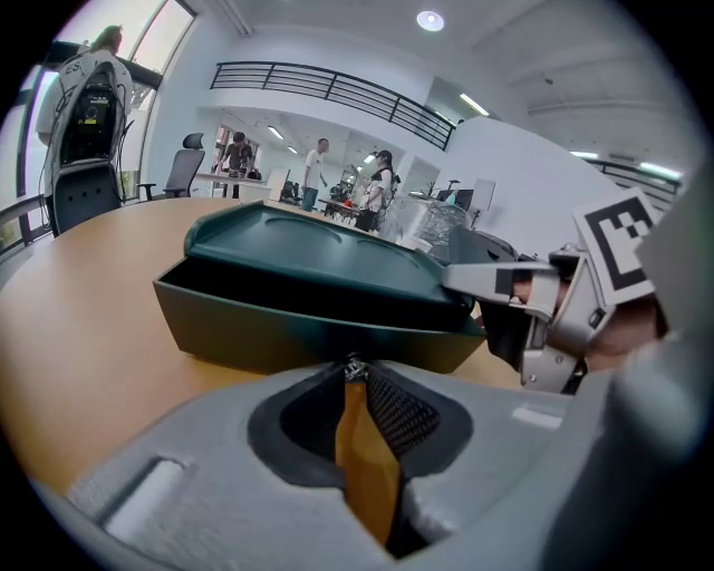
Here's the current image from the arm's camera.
depth reading for the surface at (442, 204): 39.6 in
depth diff the surface at (403, 287) - the surface at (296, 327): 1.5 in
the surface at (384, 181) depth from viewpoint: 76.9 in
